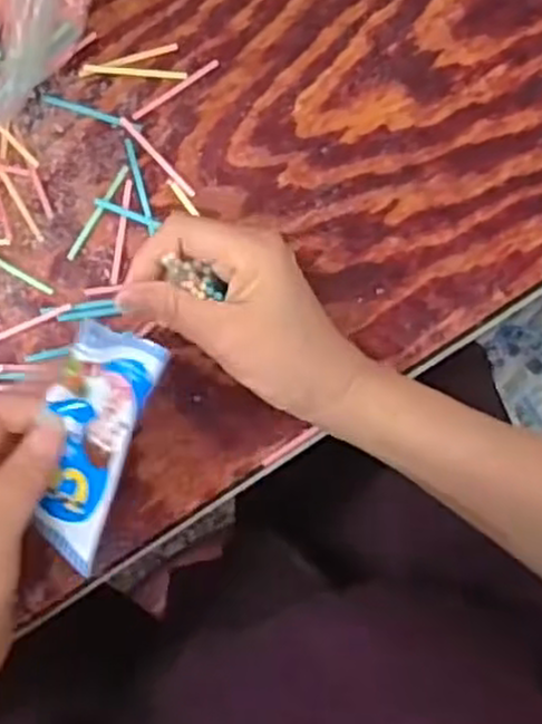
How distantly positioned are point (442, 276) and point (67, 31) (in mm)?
251

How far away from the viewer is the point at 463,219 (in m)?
0.474

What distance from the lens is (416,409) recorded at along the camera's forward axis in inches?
15.74

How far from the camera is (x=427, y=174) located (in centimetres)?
47.6

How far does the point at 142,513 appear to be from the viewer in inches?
17.40

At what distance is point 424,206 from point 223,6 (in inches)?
6.66

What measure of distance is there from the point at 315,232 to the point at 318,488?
0.652 ft

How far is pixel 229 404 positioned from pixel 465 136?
208 millimetres

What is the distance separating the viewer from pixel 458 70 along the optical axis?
482mm

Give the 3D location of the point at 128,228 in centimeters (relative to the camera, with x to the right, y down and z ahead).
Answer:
(-8.0, -7.7, 44.7)

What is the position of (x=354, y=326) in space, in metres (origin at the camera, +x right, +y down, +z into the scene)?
(0.044, -0.023, 0.465)

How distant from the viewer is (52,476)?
1.232 ft

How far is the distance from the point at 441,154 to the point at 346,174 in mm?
57

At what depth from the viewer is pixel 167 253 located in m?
0.385

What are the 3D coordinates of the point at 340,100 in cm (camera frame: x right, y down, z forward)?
(4.1, -15.5, 46.9)

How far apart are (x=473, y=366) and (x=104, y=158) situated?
31.5cm

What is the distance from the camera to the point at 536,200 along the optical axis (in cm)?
47.8

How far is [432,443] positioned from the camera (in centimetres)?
40.3
